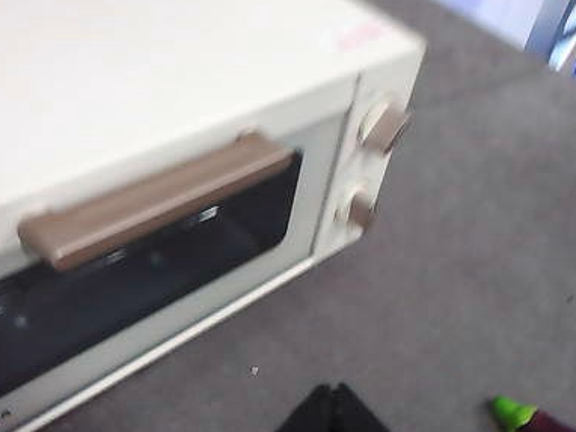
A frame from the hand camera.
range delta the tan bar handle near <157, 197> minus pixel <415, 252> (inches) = -11.2
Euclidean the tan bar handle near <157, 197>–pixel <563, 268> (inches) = 17.0
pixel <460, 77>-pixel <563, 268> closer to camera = pixel <563, 268>
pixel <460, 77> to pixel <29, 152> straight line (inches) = 25.4
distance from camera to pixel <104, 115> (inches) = 13.2
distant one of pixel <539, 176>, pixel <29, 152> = pixel <539, 176>
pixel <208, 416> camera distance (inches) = 17.6
